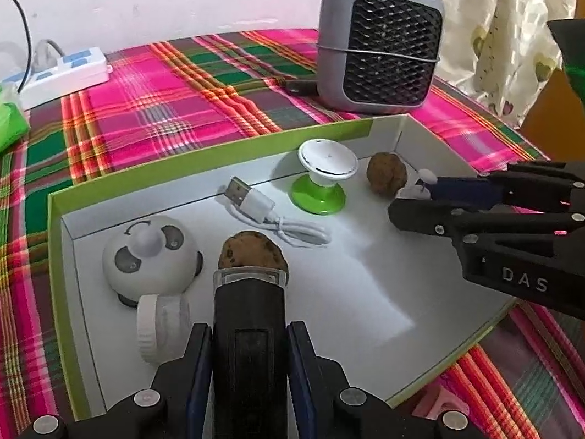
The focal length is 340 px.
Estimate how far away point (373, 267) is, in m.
0.171
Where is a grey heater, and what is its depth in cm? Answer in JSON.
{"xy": [380, 22], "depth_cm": 20.8}
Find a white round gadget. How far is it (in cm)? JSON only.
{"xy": [154, 256], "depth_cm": 14.4}
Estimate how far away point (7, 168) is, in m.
0.214
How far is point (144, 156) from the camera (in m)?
0.220
